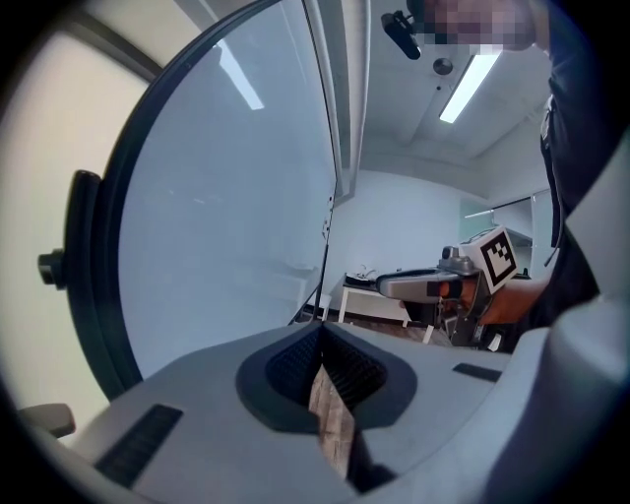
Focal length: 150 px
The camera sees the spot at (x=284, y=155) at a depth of 28 cm.
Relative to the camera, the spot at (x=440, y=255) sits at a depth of 216 cm.
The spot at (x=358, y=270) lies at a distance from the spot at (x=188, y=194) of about 239 cm.
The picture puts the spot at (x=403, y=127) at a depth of 170 cm.
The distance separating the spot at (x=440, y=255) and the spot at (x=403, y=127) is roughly 219 cm.
